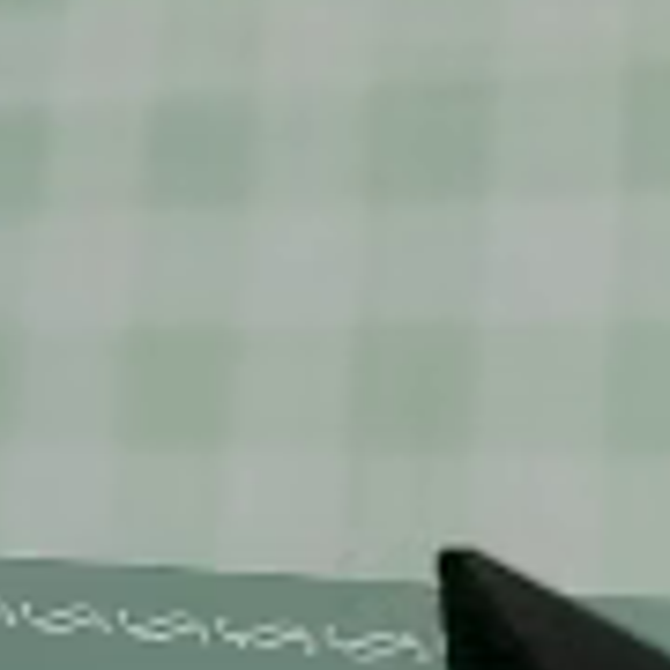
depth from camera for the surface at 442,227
Somewhere near 21.0 in.
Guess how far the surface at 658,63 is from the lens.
Approximately 20.6 in.
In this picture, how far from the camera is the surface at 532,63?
Its depth is about 21.1 in.
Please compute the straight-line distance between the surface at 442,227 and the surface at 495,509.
About 3.5 in apart.
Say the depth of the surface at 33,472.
Depth: 22.1 in.
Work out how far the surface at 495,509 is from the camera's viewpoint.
The surface at 495,509 sits about 20.0 in away.
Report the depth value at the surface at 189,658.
20.8 in from the camera.
